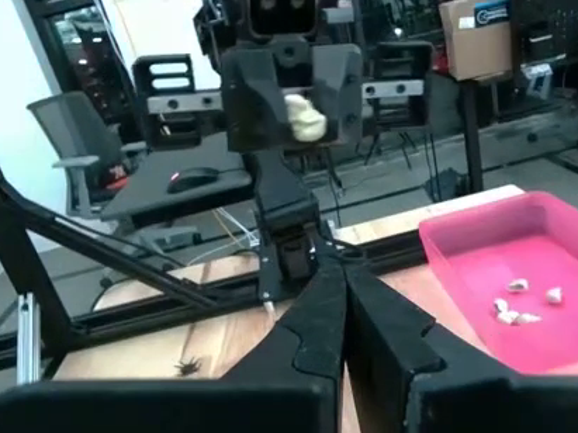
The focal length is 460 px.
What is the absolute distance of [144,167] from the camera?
4.414 ft

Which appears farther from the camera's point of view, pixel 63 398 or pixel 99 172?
pixel 99 172

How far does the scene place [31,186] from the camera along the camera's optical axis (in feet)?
10.148

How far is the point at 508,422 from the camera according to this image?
0.118 ft

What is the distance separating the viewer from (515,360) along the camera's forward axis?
0.426 meters

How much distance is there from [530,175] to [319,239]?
8.431 feet

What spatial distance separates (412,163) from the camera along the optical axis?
3442mm

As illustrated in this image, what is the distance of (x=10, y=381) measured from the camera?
655 millimetres

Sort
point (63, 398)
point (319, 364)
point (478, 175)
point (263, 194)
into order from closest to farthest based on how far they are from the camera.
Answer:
point (63, 398), point (319, 364), point (263, 194), point (478, 175)

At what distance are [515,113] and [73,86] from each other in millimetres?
3421

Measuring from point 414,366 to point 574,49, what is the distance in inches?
97.33

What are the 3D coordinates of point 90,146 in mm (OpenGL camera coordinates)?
(-1171, 413, -2722)

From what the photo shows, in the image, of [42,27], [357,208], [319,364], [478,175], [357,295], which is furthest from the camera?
[42,27]

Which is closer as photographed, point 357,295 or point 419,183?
point 357,295

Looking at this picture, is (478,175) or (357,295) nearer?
(357,295)

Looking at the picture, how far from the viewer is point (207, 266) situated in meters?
0.823

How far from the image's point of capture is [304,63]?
0.280 m

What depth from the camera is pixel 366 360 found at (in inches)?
3.14

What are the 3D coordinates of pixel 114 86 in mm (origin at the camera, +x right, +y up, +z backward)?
(-1298, 972, -3412)

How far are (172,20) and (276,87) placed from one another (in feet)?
9.563

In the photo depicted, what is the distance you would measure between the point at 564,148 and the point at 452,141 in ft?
2.671

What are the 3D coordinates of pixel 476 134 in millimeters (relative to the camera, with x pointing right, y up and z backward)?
(1058, 465, -2524)

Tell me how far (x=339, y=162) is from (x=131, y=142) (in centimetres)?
160.8
